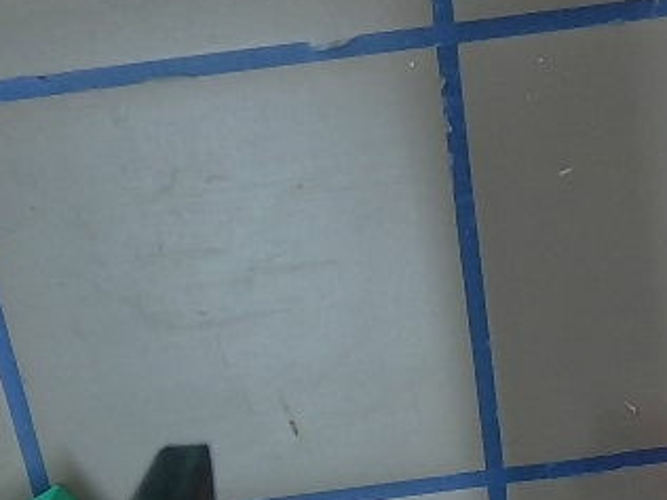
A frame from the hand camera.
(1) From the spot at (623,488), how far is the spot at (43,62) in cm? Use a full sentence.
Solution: The distance from the spot at (623,488) to the spot at (43,62) is 36.7 centimetres.
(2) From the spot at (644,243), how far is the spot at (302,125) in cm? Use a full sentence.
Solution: The distance from the spot at (644,243) to the spot at (302,125) is 17.9 centimetres.
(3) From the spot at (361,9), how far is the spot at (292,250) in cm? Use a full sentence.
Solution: The distance from the spot at (361,9) to the spot at (292,250) is 12.3 centimetres.
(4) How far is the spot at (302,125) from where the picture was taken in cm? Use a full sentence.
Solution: The estimated depth of the spot at (302,125) from the camera is 47.4 centimetres.
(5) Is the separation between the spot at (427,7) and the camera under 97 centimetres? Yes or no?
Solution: Yes.
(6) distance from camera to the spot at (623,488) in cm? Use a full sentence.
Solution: The spot at (623,488) sits 52.7 centimetres from the camera.
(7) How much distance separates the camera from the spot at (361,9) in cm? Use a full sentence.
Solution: The estimated depth of the spot at (361,9) from the camera is 45.4 centimetres.
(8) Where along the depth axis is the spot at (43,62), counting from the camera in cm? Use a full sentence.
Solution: The estimated depth of the spot at (43,62) from the camera is 47.2 centimetres.
